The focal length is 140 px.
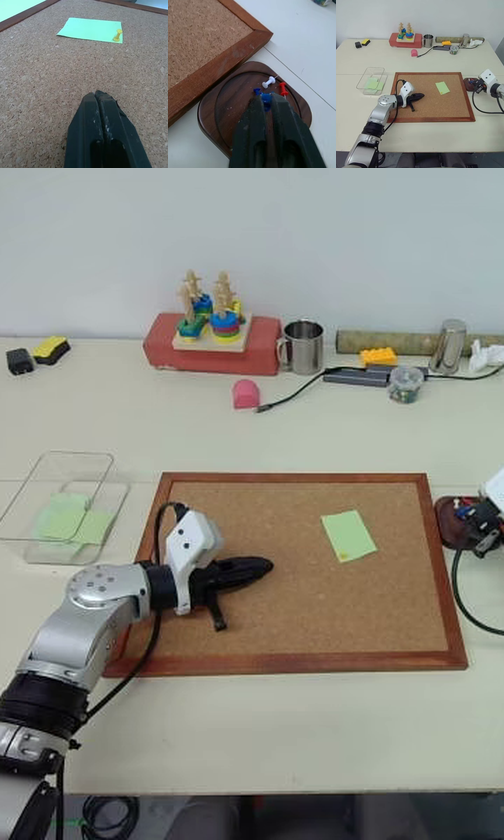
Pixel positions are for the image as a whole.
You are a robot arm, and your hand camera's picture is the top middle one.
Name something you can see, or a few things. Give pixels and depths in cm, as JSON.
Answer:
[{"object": "tray", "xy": [223, 115], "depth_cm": 11.3}]

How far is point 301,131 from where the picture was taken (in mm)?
64

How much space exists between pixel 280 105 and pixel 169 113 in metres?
0.08

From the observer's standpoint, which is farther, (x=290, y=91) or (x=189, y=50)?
(x=290, y=91)

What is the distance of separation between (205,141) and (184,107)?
31mm

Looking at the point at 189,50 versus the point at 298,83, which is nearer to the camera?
the point at 189,50

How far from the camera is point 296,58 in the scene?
0.19 m

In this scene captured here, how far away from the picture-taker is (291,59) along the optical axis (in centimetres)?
18.2

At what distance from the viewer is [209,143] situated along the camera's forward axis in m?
0.11

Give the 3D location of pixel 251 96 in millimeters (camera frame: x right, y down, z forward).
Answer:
(0, 12, 130)

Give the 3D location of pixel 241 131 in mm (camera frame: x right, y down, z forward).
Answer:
(-5, 23, 66)

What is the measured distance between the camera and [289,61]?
179mm

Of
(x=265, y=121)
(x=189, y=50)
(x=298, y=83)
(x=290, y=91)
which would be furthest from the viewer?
(x=298, y=83)

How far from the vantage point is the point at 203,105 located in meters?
0.11

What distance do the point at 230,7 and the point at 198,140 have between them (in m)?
0.15

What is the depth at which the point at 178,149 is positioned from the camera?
0.10 metres

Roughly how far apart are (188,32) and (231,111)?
8.8 cm

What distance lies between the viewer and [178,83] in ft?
0.36
